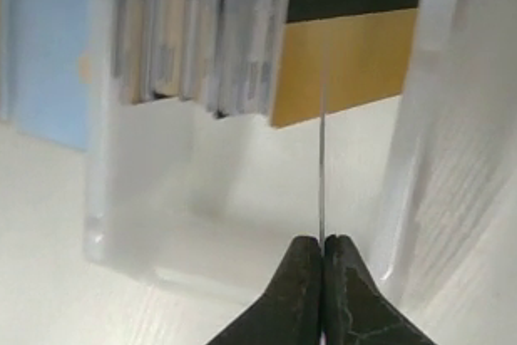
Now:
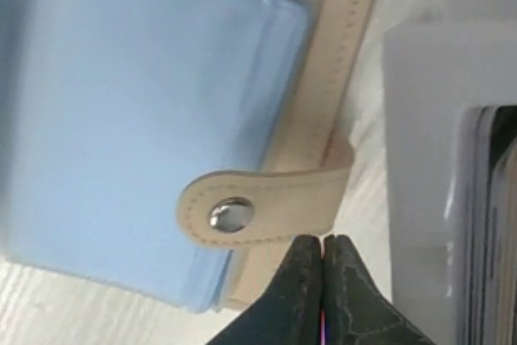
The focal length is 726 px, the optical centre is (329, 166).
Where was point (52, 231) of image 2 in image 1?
[39, 114]
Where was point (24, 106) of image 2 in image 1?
[25, 39]
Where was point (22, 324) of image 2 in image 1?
[29, 185]
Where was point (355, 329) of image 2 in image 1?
on the gripper
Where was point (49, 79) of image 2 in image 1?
[36, 22]
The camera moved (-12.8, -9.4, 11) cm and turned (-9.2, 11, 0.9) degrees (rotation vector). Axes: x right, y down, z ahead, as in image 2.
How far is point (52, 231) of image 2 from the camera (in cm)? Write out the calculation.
In image 1: (39, 114)
Lens distortion: small
Corrected for the turn = (39, 114) rotated by (9.2, -11, -0.9) degrees = (-151, -12)
Disparity in y = -12 - 231 = -243 px
Pixels from centre = -12 - 166 = -178 px
Depth = (focal length · move down - pixels from centre · move ahead) / disparity = (726 · (-9.4) - (-178) · 11) / (-243) = (-6824.4 - (-1958)) / (-243) = -4866.4 / (-243) = 20.0 cm
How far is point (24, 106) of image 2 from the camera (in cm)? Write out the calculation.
In image 1: (25, 39)
Lens distortion: small
Corrected for the turn = (25, 39) rotated by (9.2, -11, -0.9) degrees = (-178, -101)
Disparity in y = -101 - 106 = -207 px
Pixels from centre = -101 - 166 = -267 px
Depth = (focal length · move down - pixels from centre · move ahead) / disparity = (726 · (-9.4) - (-267) · 11) / (-207) = (-6824.4 - (-2937)) / (-207) = -3887.4 / (-207) = 18.8 cm
